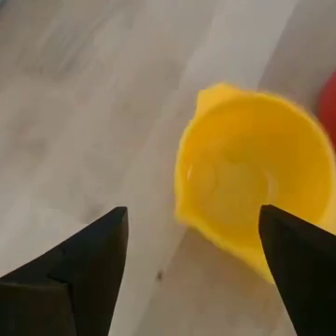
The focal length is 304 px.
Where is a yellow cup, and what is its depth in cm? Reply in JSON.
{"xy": [257, 182], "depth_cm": 18.2}
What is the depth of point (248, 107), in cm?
14.8
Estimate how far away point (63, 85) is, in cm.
18.9
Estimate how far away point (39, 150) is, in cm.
17.8
